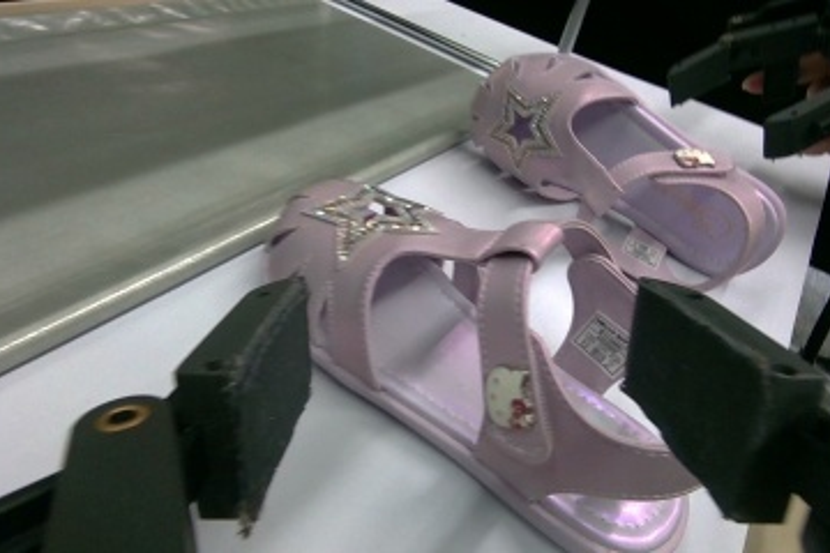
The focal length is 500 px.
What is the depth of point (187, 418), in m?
0.067
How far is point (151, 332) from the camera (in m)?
0.175
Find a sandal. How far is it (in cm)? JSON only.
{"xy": [425, 339], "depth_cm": 18.2}
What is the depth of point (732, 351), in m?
0.072
